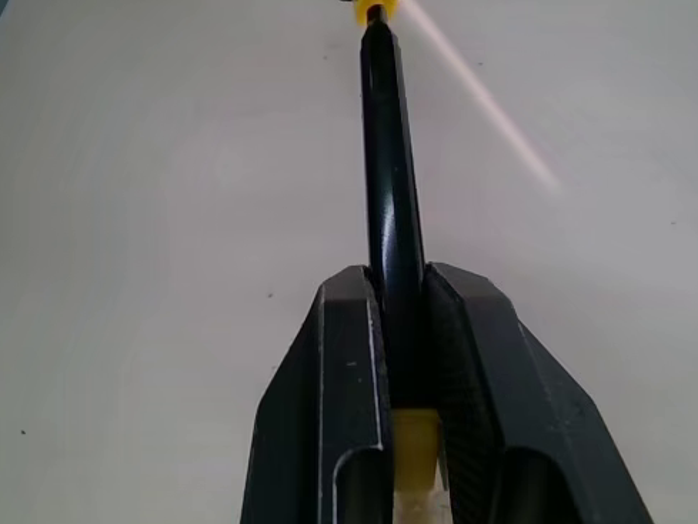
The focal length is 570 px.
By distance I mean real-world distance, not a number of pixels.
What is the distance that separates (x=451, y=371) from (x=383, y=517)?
2.1 cm

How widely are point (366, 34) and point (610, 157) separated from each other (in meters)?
0.189

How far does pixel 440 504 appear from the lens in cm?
8.1

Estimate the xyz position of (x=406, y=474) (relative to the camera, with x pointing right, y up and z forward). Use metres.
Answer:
(0.008, -0.030, 0.080)

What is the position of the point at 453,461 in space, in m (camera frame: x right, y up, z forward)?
(0.013, -0.025, 0.072)

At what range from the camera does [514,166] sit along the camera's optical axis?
252mm

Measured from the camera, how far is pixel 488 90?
0.877ft

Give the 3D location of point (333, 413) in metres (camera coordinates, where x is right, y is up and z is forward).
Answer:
(-0.002, -0.016, 0.061)

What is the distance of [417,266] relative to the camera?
9.4cm

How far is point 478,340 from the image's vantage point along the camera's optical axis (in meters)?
0.069

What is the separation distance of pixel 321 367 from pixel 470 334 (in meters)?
0.019

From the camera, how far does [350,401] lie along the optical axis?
62mm

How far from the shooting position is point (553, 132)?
266mm

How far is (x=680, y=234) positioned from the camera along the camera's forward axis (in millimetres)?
260

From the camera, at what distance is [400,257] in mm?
95
